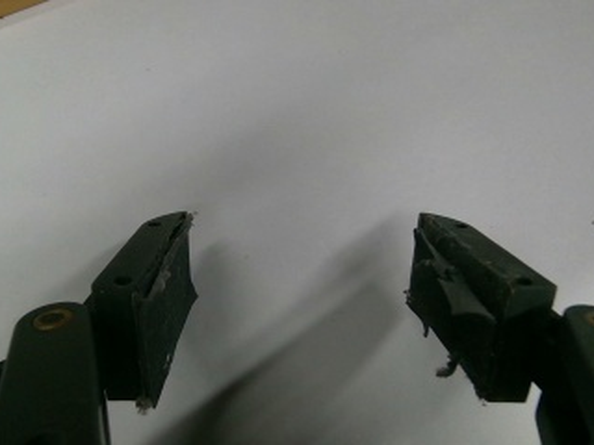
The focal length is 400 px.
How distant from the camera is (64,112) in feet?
0.392

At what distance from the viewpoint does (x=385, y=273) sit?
118 mm

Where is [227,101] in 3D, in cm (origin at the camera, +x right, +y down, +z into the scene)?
(-2.3, -4.0, 13.0)

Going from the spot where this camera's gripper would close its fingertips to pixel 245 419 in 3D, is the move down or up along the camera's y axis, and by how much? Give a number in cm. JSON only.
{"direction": "down", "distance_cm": 4.2}

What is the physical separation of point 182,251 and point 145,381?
28 mm

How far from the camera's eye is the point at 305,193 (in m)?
0.123

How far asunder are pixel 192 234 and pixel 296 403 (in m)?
0.053

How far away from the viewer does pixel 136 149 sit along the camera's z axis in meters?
0.119

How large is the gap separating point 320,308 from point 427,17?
0.391 ft

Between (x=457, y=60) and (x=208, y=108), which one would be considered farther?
(x=457, y=60)

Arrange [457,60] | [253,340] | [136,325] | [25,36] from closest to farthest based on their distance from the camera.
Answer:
[136,325] → [253,340] → [25,36] → [457,60]

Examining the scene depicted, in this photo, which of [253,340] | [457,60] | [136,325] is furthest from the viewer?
[457,60]

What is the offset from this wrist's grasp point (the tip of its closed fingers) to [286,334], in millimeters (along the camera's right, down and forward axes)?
(-5, 22, -6)

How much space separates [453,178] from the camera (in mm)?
133

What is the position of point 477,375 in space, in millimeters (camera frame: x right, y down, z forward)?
(33, 28, 76)

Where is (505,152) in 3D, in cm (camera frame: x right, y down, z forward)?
(7.0, -2.3, 13.9)

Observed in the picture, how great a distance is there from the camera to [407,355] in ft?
0.364

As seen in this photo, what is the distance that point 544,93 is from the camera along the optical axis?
0.151 meters

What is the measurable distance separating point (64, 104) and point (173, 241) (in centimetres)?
7.2

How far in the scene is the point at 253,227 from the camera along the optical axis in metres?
0.116

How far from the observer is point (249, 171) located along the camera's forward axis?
0.123 metres

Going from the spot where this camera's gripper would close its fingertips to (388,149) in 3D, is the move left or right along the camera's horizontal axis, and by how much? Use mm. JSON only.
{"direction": "right", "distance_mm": 28}

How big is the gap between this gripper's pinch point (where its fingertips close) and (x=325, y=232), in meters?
0.010

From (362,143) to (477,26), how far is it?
74 mm

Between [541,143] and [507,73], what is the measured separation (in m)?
0.030

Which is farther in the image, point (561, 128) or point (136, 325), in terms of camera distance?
point (561, 128)

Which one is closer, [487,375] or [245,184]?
[487,375]
